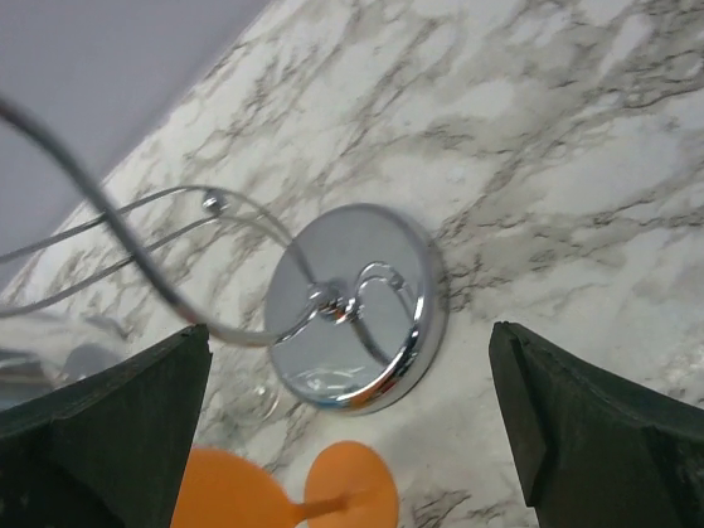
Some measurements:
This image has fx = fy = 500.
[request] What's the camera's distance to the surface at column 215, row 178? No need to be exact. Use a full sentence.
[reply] The distance between the camera and the surface at column 215, row 178 comes out to 50 cm.
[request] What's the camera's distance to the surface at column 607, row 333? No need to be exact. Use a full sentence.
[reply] The distance between the camera and the surface at column 607, row 333 comes out to 25 cm.
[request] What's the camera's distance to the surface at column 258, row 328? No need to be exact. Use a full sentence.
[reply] The distance between the camera and the surface at column 258, row 328 comes out to 41 cm.
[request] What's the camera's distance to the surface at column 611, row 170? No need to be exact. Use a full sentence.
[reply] The distance between the camera and the surface at column 611, row 170 comes out to 27 cm.
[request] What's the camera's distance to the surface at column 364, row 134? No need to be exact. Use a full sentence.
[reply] The distance between the camera and the surface at column 364, row 134 comes out to 39 cm.
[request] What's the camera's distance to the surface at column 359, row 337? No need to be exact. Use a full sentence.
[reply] The distance between the camera and the surface at column 359, row 337 comes out to 32 cm.
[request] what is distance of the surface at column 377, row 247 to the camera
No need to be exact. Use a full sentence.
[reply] The z-distance from the camera to the surface at column 377, row 247 is 33 cm.
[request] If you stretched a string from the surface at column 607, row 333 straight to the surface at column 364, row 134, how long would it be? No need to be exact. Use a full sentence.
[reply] The direct distance between the surface at column 607, row 333 and the surface at column 364, row 134 works out to 23 cm.
